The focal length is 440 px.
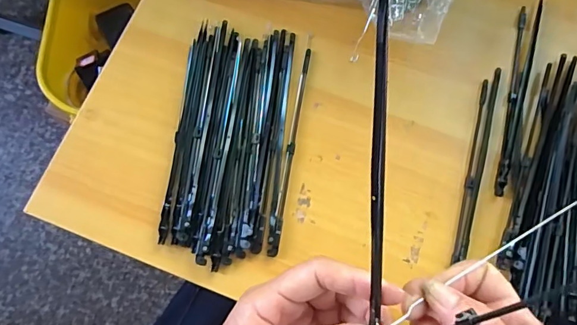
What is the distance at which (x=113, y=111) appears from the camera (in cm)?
36.7

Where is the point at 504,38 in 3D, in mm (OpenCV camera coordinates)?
(187, -107, 378)

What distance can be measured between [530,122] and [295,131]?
19.0 cm

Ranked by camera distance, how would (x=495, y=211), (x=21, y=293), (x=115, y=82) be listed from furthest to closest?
1. (x=21, y=293)
2. (x=115, y=82)
3. (x=495, y=211)

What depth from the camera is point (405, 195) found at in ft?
1.128

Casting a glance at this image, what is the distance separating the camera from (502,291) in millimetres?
248

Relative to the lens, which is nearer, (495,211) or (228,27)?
(495,211)

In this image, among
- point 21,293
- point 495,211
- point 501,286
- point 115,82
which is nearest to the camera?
point 501,286

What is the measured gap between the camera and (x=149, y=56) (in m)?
0.372

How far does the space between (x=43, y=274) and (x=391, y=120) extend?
2.538ft

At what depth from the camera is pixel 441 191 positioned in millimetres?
343

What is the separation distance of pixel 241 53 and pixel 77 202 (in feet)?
0.588

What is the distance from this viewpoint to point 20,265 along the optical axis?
2.741 feet

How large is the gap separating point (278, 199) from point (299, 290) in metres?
0.113

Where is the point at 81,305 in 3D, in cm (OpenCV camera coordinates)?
(-38.8, 26.7, 81.7)

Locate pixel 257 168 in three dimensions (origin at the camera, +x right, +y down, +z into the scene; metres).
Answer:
(-0.025, 0.005, 0.345)

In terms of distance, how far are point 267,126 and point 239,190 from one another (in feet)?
0.190

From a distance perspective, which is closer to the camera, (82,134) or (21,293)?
(82,134)

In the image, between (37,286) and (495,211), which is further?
(37,286)

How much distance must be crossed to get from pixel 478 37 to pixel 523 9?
0.050 meters

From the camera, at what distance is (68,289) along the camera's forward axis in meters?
0.825

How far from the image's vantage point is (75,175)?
0.349 m

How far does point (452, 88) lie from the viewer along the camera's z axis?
36.6 centimetres
